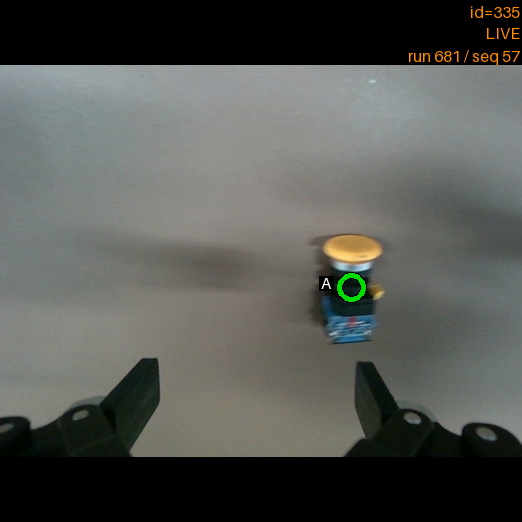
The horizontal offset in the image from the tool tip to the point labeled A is 6.1 centimetres to the right.
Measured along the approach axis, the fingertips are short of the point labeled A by 7.5 centimetres.
